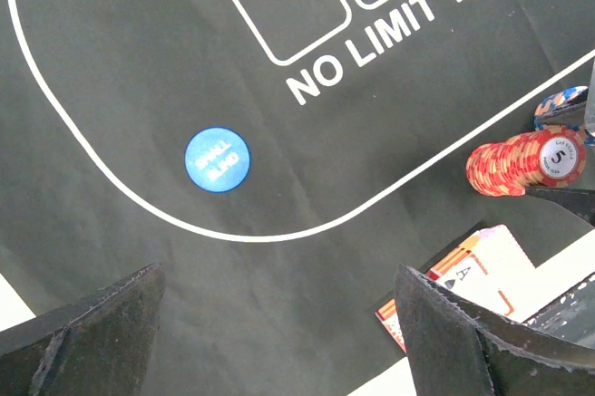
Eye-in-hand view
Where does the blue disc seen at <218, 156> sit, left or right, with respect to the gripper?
Left
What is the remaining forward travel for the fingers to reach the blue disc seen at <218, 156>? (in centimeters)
14.6 cm
